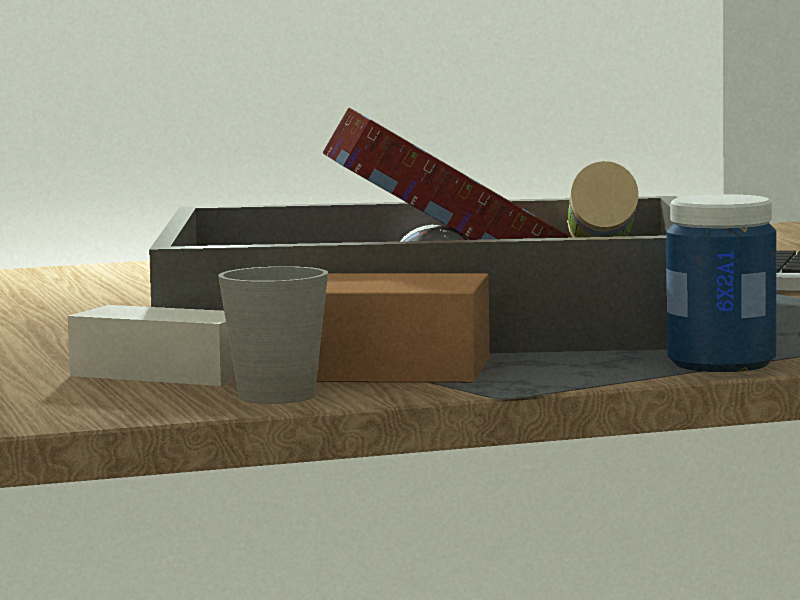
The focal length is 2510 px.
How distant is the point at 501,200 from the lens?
1.80 meters

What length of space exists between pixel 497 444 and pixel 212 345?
195mm

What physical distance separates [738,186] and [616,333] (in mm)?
5362

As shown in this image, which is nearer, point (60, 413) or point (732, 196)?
point (60, 413)

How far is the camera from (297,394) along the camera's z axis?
59.71 inches

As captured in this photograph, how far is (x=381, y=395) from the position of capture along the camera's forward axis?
1.53 metres

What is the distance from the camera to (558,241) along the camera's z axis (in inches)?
65.47

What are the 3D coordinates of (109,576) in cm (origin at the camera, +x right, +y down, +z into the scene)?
(-49.4, 47.0, 426.2)

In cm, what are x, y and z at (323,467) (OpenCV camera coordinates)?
(-15.5, 34.0, 509.3)

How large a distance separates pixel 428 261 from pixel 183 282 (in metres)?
0.16

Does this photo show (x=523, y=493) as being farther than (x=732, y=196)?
Yes

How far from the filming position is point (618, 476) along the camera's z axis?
4951 millimetres

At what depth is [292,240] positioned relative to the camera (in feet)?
6.27

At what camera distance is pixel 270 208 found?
1.91 m

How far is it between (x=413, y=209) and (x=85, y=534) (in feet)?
9.07

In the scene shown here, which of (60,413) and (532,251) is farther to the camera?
(532,251)

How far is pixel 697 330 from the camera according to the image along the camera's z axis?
158.0 centimetres

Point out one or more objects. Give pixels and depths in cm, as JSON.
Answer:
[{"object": "cup", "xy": [274, 330], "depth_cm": 150.1}, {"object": "box", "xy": [405, 327], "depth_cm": 156.6}]
